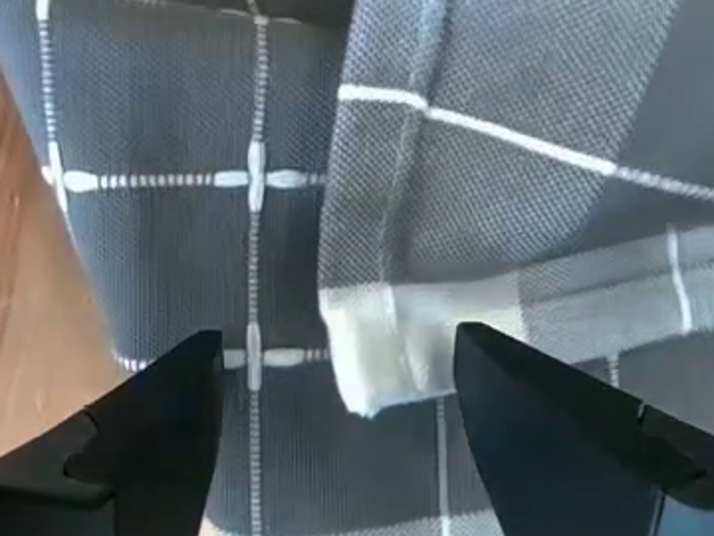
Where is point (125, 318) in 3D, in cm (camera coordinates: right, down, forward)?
(-4.0, 0.9, 10.8)

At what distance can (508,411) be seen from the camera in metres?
0.09

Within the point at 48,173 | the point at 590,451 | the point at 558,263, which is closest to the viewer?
the point at 590,451

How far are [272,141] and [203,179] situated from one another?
0.044 ft

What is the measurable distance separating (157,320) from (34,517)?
7.1cm

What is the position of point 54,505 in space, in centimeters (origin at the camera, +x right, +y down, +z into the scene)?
(-2.1, 1.6, 4.2)

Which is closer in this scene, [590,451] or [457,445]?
[590,451]

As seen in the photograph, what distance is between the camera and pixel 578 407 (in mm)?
79

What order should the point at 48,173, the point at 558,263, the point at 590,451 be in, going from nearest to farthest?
the point at 590,451
the point at 48,173
the point at 558,263

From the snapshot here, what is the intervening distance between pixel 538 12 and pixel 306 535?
3.96 inches

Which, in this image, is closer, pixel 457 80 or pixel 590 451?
pixel 590 451

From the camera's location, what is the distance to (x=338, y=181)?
0.11m

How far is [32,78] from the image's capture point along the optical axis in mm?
100

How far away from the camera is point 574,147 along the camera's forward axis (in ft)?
0.39

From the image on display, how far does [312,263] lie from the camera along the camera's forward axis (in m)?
0.11

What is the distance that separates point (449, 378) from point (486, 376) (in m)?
0.02

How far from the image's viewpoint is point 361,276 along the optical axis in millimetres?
114

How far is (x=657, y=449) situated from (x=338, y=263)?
0.06 metres

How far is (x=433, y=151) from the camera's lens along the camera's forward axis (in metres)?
0.11

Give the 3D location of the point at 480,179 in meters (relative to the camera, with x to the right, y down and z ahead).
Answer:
(0.021, -0.016, 0.115)

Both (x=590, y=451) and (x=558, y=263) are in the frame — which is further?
(x=558, y=263)

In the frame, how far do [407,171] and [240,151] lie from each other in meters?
0.03

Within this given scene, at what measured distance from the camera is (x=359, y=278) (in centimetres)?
11.4
